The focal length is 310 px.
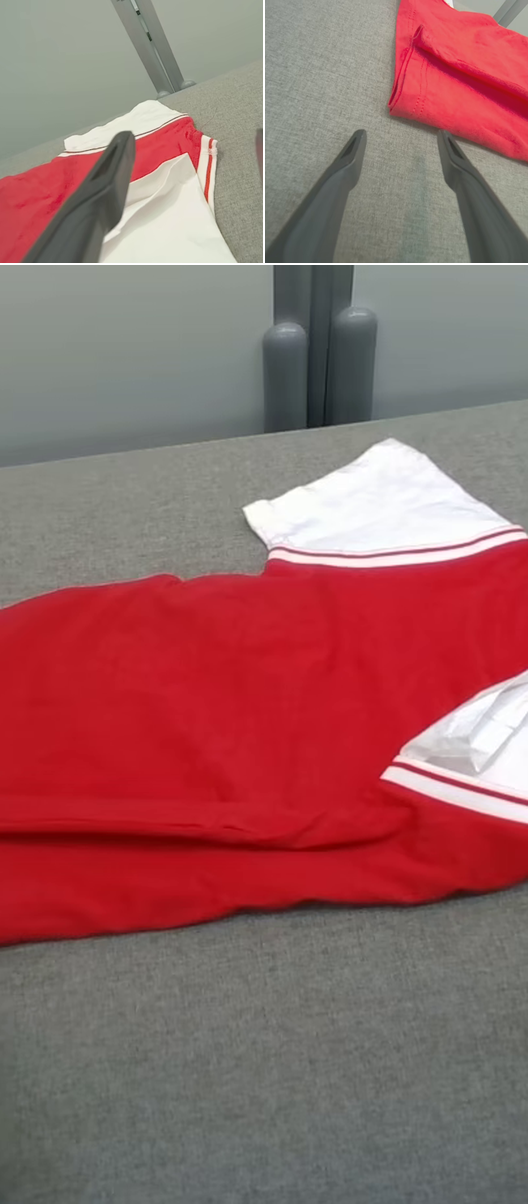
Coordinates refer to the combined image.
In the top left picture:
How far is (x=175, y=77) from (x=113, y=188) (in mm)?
664

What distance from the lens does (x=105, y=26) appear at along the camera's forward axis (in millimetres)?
669

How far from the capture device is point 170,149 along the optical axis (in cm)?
29.5

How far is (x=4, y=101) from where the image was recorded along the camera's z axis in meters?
0.790

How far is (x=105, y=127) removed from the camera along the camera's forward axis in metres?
0.437

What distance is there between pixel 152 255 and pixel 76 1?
57.5cm

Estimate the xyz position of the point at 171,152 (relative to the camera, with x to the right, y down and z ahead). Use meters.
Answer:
(0.039, 0.020, 0.292)

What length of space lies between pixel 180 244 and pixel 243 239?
0.138 ft

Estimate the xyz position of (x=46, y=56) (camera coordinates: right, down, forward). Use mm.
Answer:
(-186, -169, 718)

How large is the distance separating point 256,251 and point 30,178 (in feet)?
0.825

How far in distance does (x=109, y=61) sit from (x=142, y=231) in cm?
53.7

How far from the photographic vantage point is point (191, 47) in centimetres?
68.2

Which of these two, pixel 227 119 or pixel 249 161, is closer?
pixel 249 161

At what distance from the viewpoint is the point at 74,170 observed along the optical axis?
13.55 inches

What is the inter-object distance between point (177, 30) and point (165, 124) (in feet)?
1.293

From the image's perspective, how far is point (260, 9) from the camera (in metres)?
0.617

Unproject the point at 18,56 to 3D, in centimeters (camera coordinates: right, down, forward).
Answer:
(-24.9, -17.0, 72.4)

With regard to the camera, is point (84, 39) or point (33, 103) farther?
point (33, 103)

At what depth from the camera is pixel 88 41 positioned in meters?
0.691

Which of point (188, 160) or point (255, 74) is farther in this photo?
point (255, 74)

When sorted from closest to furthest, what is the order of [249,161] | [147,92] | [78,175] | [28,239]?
[249,161]
[28,239]
[78,175]
[147,92]

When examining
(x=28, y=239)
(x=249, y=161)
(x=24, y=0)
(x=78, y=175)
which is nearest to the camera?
(x=249, y=161)

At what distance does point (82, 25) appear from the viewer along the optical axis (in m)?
0.673
